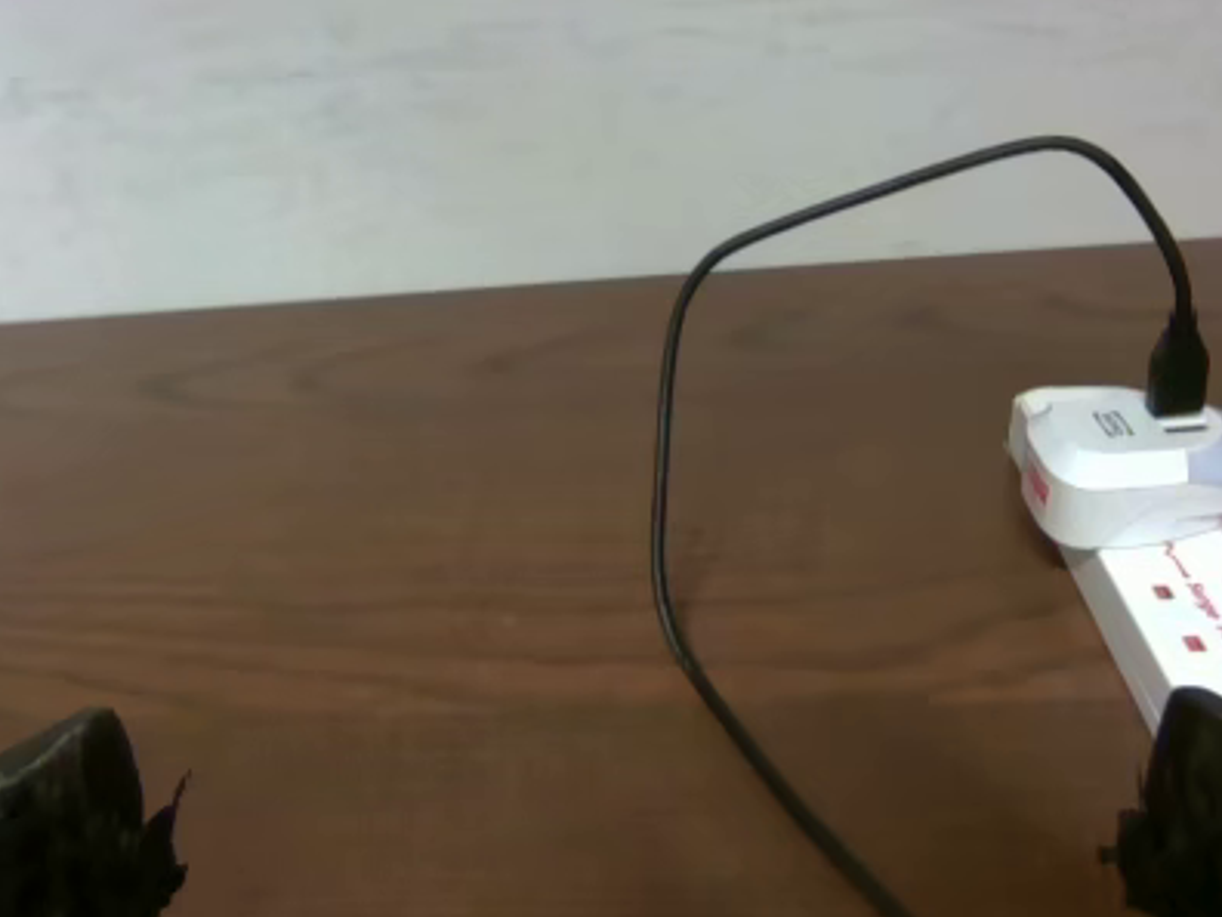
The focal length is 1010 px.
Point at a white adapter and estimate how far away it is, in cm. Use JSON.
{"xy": [1137, 477], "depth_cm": 31.6}
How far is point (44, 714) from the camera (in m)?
0.348
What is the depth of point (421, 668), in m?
0.343
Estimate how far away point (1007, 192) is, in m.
0.585
